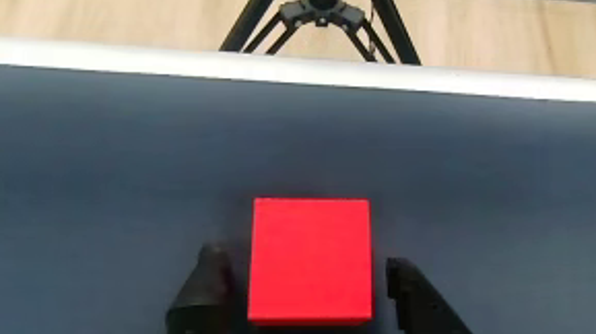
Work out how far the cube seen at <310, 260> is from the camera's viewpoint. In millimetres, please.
The estimated depth of the cube seen at <310, 260> from the camera is 134 millimetres.
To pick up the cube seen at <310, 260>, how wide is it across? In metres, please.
The cube seen at <310, 260> is approximately 0.032 metres in width.
